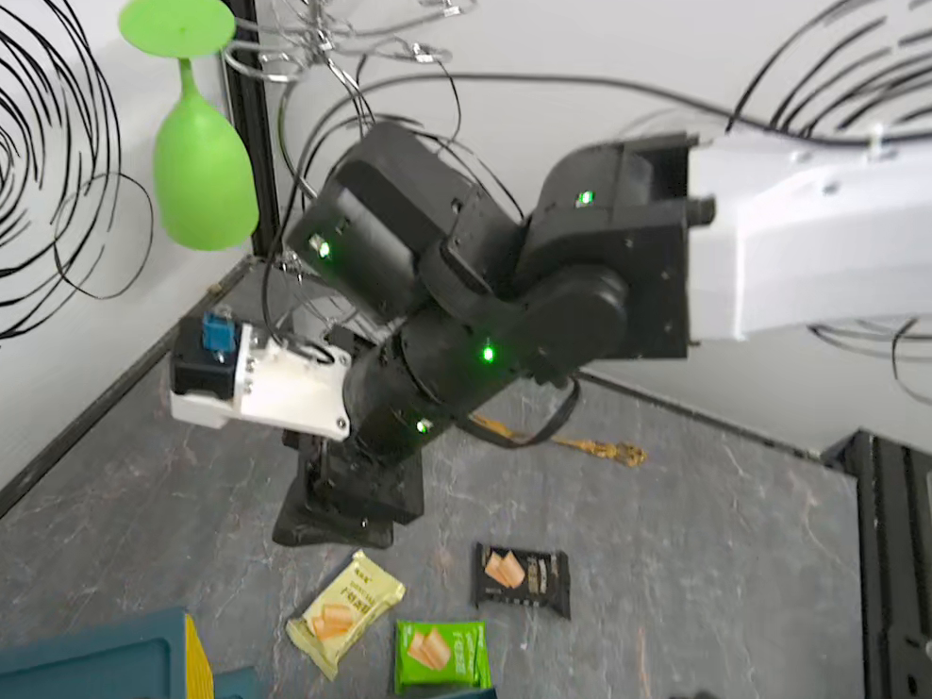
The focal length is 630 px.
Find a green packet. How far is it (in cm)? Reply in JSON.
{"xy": [438, 649], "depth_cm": 48.7}
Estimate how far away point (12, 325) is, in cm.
56.8
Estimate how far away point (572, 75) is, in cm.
57.7
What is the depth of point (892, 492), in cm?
61.7
